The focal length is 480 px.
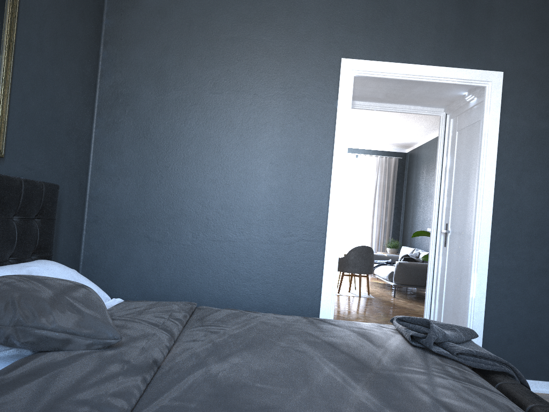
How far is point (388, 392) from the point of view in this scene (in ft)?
4.28

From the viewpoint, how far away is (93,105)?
3.44 metres

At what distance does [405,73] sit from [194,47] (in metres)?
1.54

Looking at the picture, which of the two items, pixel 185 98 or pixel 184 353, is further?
pixel 185 98

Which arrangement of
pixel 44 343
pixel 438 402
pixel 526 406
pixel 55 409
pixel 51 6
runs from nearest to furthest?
1. pixel 55 409
2. pixel 438 402
3. pixel 44 343
4. pixel 526 406
5. pixel 51 6

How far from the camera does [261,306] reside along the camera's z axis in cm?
344

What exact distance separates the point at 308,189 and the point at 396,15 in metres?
1.43

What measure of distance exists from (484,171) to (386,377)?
2471 millimetres

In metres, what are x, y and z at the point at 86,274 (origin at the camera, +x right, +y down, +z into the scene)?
(-1.37, 0.44, 3.45)

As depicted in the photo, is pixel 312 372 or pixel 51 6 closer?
pixel 312 372

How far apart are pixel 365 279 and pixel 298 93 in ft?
24.0

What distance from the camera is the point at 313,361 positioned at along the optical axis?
5.01 ft

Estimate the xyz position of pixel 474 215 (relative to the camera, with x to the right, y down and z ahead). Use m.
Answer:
(1.54, 0.02, 3.67)

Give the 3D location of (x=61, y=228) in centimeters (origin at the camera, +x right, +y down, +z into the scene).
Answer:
(-139, 10, 310)

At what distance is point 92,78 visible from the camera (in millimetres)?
3387

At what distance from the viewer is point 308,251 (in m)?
3.45

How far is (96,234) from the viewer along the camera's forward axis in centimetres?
346

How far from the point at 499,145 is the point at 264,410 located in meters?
3.02

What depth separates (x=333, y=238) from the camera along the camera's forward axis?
11.2ft

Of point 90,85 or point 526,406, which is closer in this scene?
point 526,406

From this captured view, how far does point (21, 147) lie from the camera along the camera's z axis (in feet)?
8.34

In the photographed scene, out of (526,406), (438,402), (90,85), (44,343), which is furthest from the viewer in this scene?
(90,85)

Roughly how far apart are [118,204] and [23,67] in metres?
1.20
